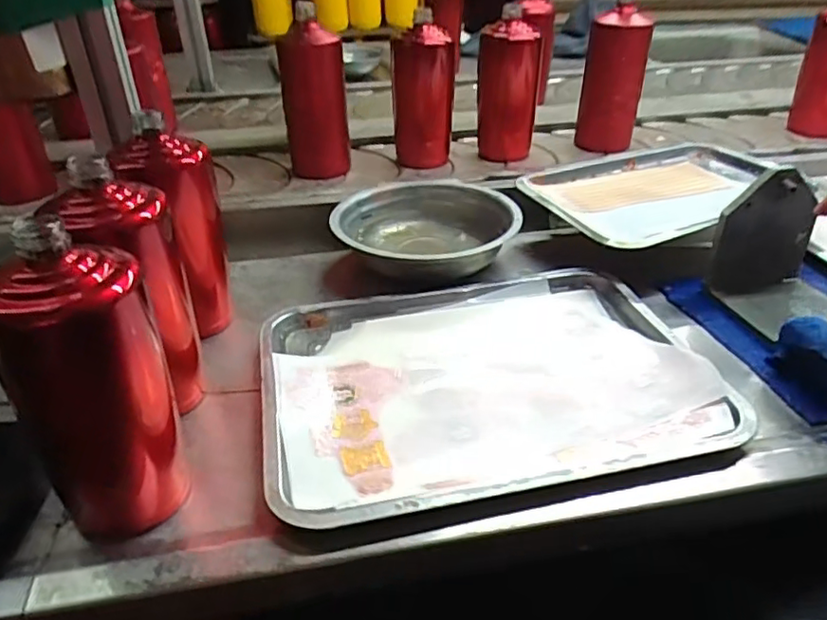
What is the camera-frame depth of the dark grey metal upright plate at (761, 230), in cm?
58.4
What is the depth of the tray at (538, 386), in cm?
49.8
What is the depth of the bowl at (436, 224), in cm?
69.0
